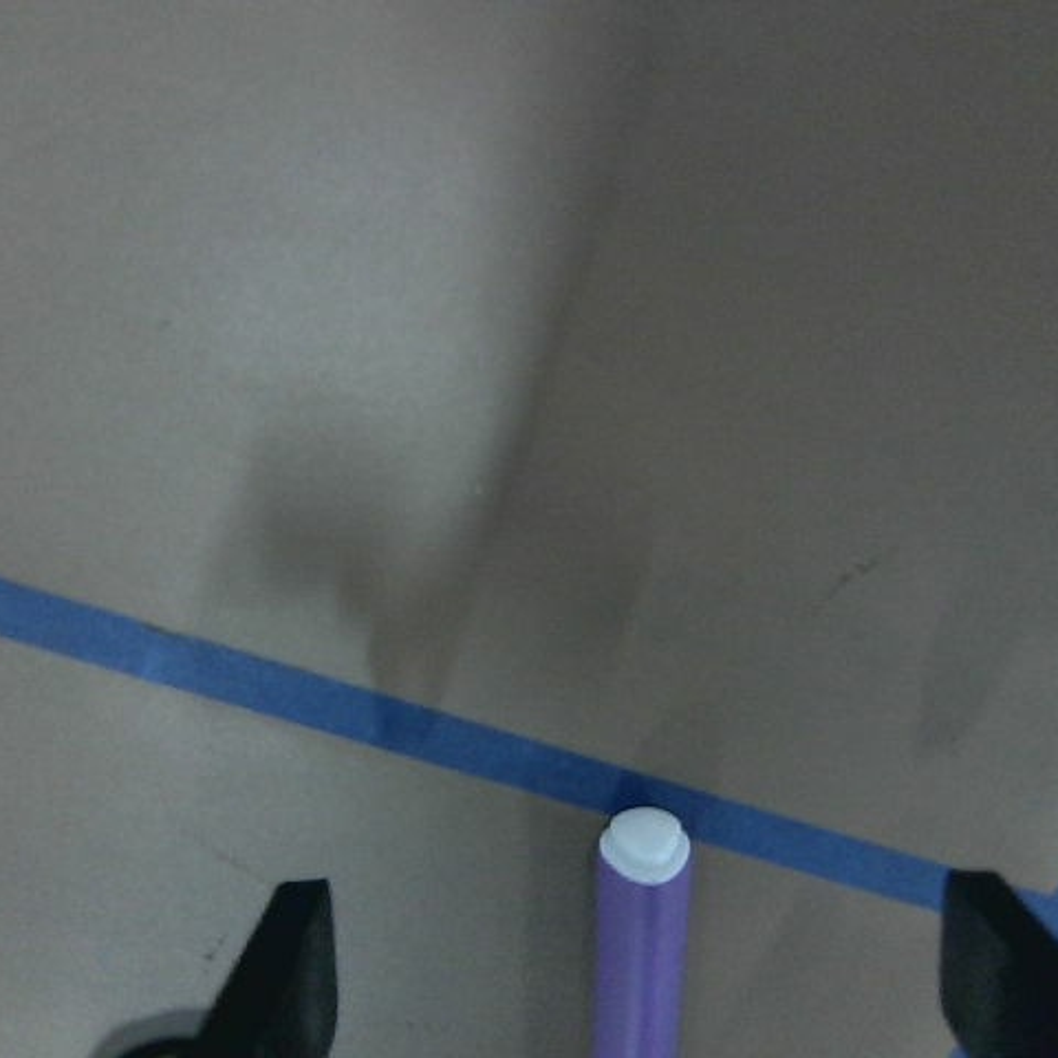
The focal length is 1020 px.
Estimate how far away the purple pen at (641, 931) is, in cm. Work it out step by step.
Physical span ≈ 1.5 cm
Endpoints: (598, 931), (687, 933)
Apparent span = √((687 − 598)² + (933 − 931)²) = 89 px
Distance from the camera = focal length × physical span / apparent span = 1020 × 1.5 / 89 = 17.2 cm
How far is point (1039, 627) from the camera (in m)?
0.171
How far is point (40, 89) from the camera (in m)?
0.134
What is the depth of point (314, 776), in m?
0.172
